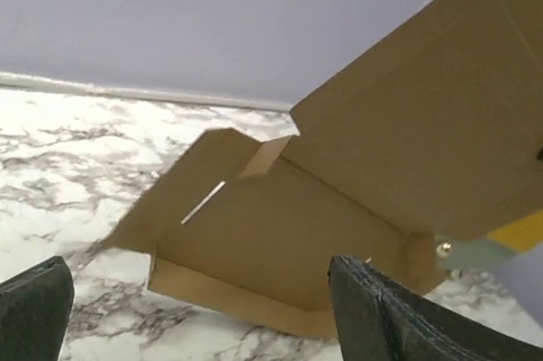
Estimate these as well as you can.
In the direction the gripper is pointing, how far off is the cardboard box at column 412, row 154? A rough figure will do.
Ignoring sideways offset, the cardboard box at column 412, row 154 is ahead of the fingertips along the gripper's pointing direction by 16 centimeters.
Right or left: which way to slide the gripper toward the cardboard box at column 412, row 154?
In the photo, the cardboard box at column 412, row 154 is found to the right of the gripper.
